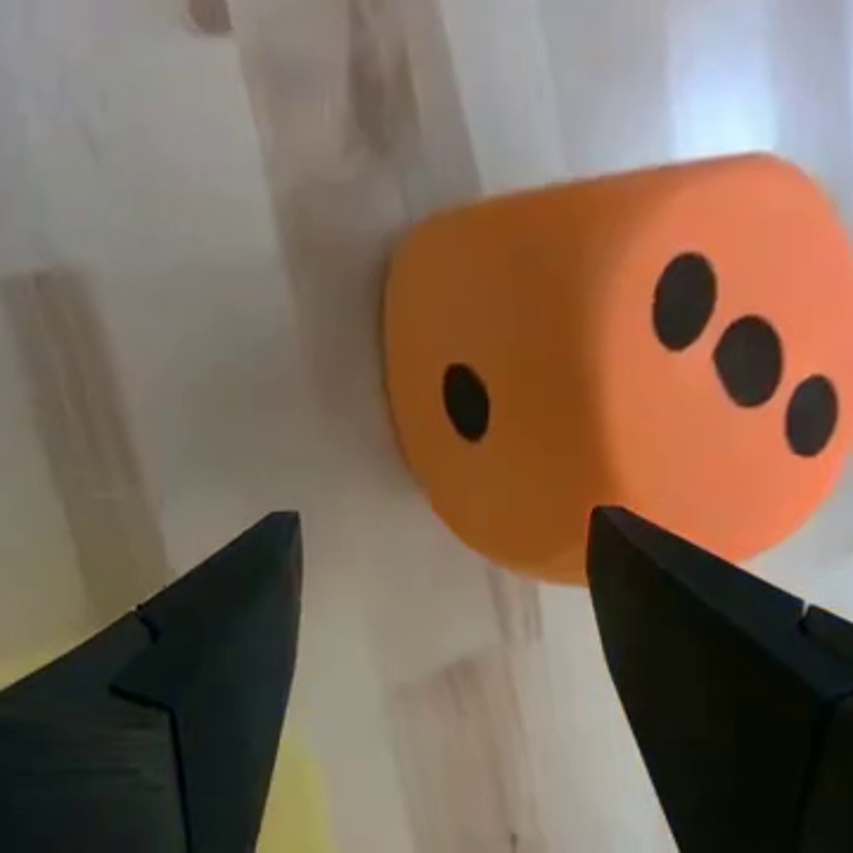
In the direction the gripper is pointing, how far off is the orange-red die? Report lengths in centimetres.
Answer:
The orange-red die: 3.6 centimeters.
In the wrist cam view, is the orange-red die up or down from where the gripper points, and by how much? Report lengths in centimetres.
Answer:
Just 2.6 centimeters up.
Looking at the image, is the orange-red die situated on the gripper's left or right?
Answer:
Right.
